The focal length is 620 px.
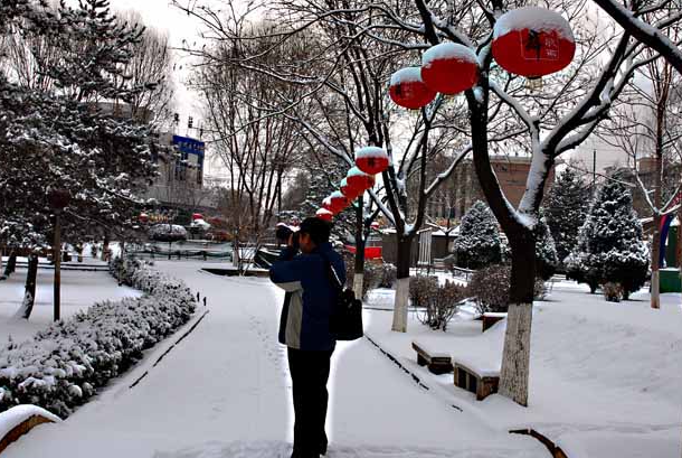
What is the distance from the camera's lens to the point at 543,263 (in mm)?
25430

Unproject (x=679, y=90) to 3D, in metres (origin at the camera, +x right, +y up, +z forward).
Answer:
(8.75, 3.58, 15.66)

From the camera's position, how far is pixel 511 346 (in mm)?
7058

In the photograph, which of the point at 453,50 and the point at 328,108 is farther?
the point at 328,108

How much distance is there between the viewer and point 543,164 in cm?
739

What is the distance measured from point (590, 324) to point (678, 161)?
440 inches

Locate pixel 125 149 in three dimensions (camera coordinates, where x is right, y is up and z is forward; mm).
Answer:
(-5628, 2086, 16408)

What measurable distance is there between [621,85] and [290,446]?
5.84 metres

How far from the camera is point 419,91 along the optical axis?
23.0ft

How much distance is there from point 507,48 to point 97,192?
39.8ft

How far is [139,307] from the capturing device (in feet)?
38.7

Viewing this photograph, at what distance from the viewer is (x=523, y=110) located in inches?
315

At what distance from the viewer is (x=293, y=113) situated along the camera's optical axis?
55.2ft

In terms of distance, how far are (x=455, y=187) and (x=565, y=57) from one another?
42.8 m

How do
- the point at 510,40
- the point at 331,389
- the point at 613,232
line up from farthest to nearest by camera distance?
1. the point at 613,232
2. the point at 331,389
3. the point at 510,40

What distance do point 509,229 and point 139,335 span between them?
20.3 feet

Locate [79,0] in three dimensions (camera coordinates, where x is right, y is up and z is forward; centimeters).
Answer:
(-741, 649, 1771)

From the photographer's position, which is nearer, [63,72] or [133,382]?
[133,382]

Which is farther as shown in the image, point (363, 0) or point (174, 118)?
point (174, 118)

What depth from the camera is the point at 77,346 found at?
25.5 ft

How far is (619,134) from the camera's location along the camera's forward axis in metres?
15.5

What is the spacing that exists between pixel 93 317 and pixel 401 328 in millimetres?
6315

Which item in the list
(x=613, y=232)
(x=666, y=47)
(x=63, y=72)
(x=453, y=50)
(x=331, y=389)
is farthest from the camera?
(x=613, y=232)
